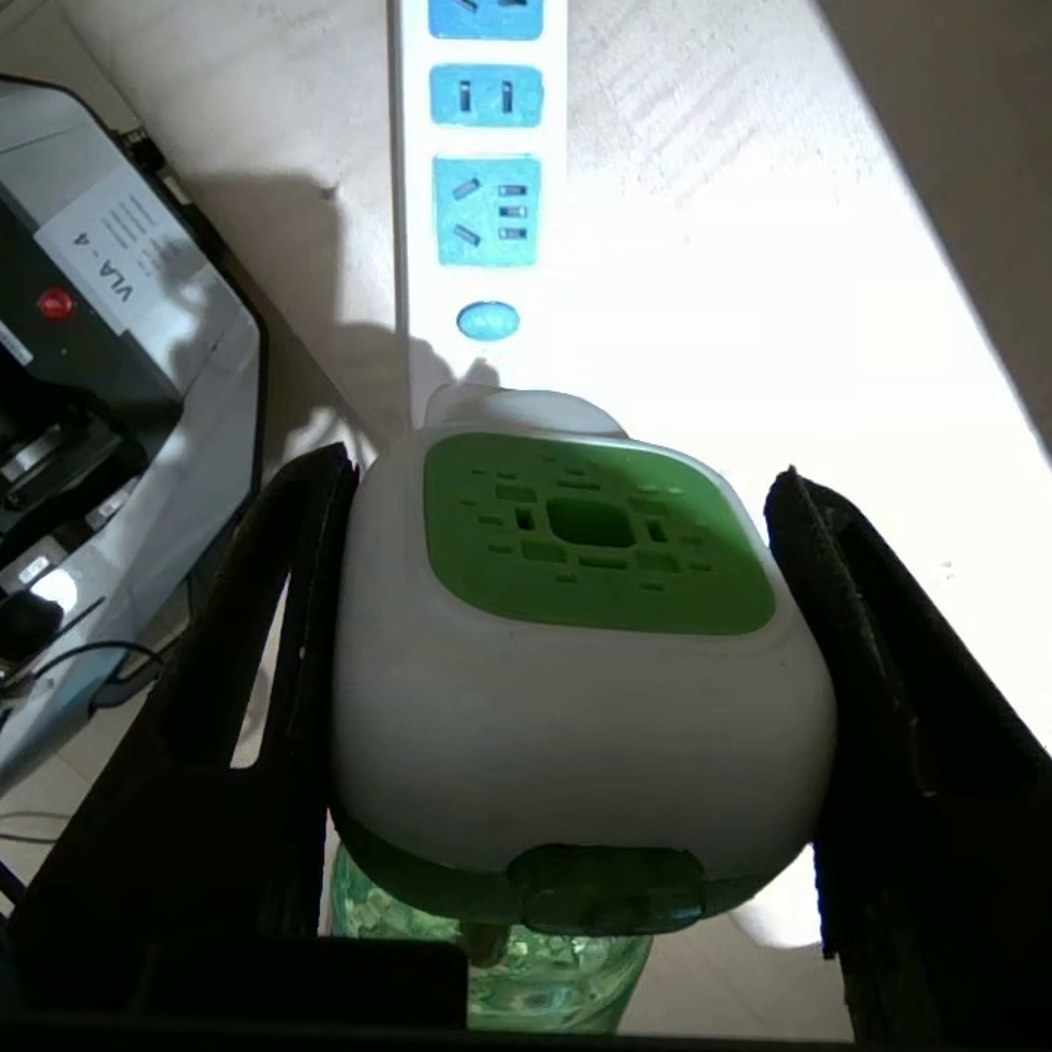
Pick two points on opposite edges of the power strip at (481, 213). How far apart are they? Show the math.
Real span ≈ 5.1 cm
Endpoints: (395, 213), (554, 213)
Span in pixels = 554 - 395 = 159 px
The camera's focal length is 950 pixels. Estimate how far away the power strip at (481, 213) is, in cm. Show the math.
Distance from the camera = focal length × real span / span in pixels = 950 × 5.1 / 159 = 30.5 cm
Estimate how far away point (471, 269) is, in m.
0.303
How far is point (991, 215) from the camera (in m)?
0.352
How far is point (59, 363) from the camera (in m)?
0.836
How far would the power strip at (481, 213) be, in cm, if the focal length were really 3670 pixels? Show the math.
Distance from the camera = focal length × real span / span in pixels = 3670 × 5.1 / 159 = 117.7 cm
